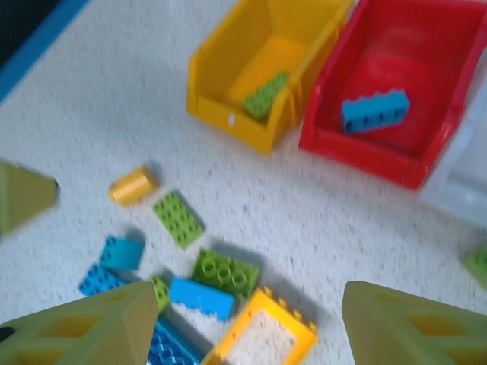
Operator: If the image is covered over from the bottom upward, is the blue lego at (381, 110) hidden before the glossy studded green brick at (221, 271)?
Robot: no
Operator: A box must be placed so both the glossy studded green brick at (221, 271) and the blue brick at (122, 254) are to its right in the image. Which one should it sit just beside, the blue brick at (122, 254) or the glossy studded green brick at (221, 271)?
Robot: the blue brick
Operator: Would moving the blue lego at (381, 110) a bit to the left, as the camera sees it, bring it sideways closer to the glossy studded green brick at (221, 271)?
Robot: yes
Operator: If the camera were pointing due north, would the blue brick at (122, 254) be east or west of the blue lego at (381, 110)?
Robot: west
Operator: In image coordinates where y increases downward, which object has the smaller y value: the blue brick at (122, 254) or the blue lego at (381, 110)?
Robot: the blue lego
